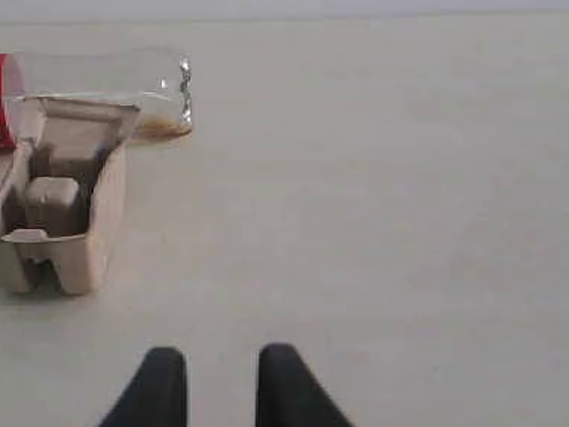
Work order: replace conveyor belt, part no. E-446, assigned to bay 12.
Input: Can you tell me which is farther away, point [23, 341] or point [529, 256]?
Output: point [529, 256]
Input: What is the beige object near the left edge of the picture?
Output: It looks like a piece of a molded cardboard carton, like an egg carton or drink carrier.
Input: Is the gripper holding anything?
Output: No, its two dark fingers are apart with nothing between them.
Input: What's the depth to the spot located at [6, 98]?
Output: 45.3 centimetres
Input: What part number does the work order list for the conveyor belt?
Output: E-446
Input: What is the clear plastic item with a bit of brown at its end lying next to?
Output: It is lying just behind a molded cardboard carton piece.
